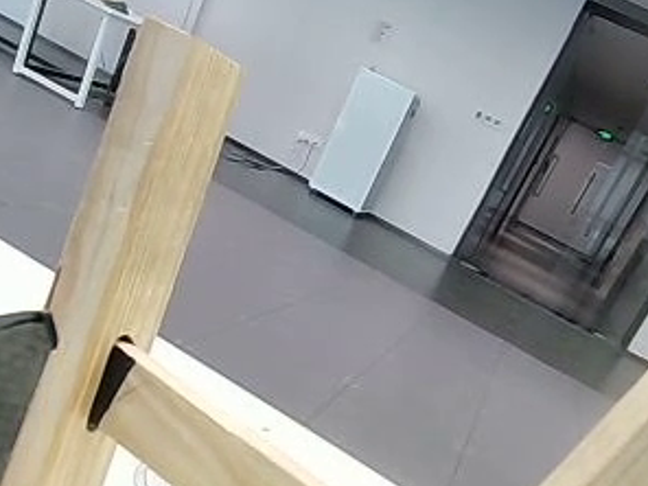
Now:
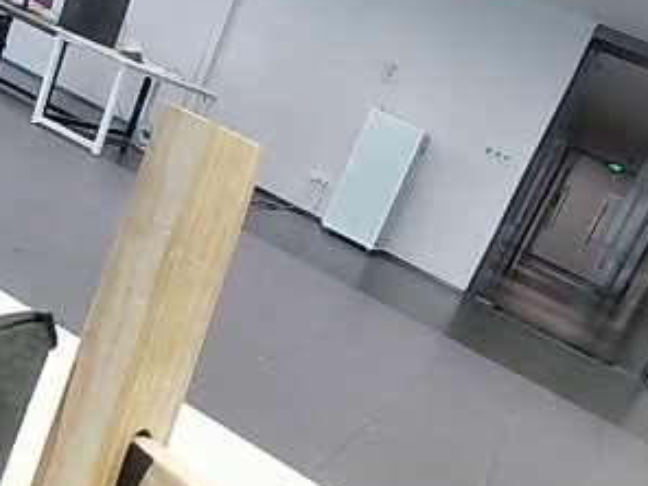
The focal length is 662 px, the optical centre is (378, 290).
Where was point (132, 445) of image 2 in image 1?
[115, 348]
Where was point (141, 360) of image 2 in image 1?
[123, 265]
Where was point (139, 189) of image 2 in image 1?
[121, 101]
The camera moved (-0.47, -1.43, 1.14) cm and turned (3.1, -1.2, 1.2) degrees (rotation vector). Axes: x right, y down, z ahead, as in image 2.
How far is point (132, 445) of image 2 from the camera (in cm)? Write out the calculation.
Match in image 1: (115, 348)
Lens distortion: small
With the camera's turn undone = (115, 348) rotated by (-3.1, 1.2, -1.2) degrees = (131, 389)
Disparity in y = 389 - 445 = -56 px
Pixels from centre = 389 - 290 = 99 px
Depth = (focal length · move down - pixels from centre · move ahead) / disparity = (662 · (-1.43) - 99 · 1.14) / (-56) = (-946.66 - 112.86) / (-56) = -1059.52 / (-56) = 18.9 cm
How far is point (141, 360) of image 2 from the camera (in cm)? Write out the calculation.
Match in image 1: (123, 265)
Lens distortion: small
With the camera's turn undone = (123, 265) rotated by (-3.1, 1.2, -1.2) degrees = (139, 306)
Disparity in y = 306 - 360 = -54 px
Pixels from centre = 306 - 290 = 16 px
Depth = (focal length · move down - pixels from centre · move ahead) / disparity = (662 · (-1.43) - 16 · 1.14) / (-54) = (-946.66 - 18.24) / (-54) = -964.9 / (-54) = 17.9 cm
